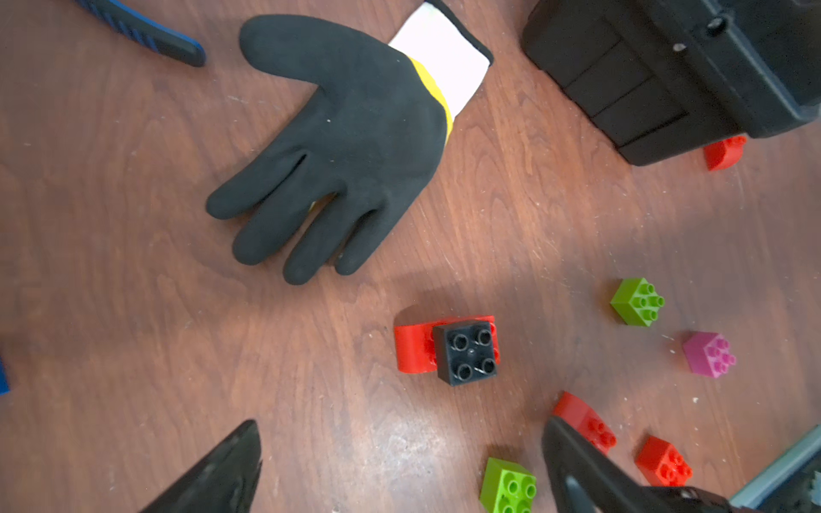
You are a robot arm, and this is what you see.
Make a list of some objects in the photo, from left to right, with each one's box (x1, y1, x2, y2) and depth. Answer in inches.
blue and black handle: [75, 0, 206, 67], 6.9 in
black work glove: [206, 0, 493, 284], 8.5 in
red toy block: [394, 315, 500, 374], 8.1 in
black toy block: [432, 320, 496, 386], 6.8 in
green toy block: [480, 457, 537, 513], 8.5 in
black plastic box: [522, 0, 821, 165], 9.0 in
green toy block: [611, 278, 665, 327], 10.5 in
pink toy block: [683, 332, 736, 378], 11.5 in
red toy block: [703, 136, 747, 171], 13.1 in

